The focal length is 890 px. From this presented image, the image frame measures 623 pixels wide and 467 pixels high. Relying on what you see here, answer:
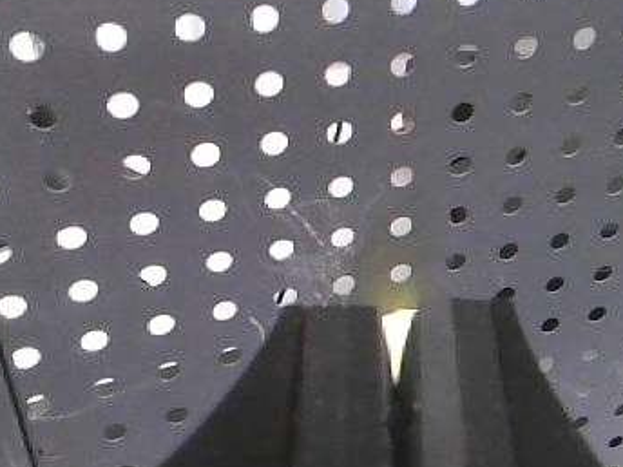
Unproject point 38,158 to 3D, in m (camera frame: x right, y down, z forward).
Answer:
(-0.060, -0.017, 0.204)

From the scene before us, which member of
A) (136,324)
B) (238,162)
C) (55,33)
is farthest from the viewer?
(136,324)

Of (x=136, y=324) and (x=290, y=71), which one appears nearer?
(x=290, y=71)

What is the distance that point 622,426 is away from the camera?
0.312 meters

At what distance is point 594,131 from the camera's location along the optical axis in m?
0.236

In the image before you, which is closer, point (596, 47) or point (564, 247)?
point (596, 47)

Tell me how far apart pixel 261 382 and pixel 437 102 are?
5.39 inches

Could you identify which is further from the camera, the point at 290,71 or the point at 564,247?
the point at 564,247

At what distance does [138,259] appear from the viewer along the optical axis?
22.4 centimetres

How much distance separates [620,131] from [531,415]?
0.173 meters

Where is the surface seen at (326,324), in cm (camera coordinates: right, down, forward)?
(0.2, 1.0, 10.3)

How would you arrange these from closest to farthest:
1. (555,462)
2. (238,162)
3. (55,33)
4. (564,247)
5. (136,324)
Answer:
1. (555,462)
2. (55,33)
3. (238,162)
4. (136,324)
5. (564,247)

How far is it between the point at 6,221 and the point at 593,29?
0.483 feet

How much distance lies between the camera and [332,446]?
8.3 cm

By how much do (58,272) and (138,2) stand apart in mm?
70

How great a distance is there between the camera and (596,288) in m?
0.269

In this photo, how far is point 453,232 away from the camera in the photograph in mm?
243

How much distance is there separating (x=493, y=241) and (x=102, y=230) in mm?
104

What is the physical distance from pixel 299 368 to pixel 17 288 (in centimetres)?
14.3

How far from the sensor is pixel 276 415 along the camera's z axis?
8.8cm

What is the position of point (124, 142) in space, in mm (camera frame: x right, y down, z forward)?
(-42, -21, 206)

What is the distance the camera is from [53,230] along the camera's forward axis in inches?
8.46

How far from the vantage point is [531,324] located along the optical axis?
0.270 meters
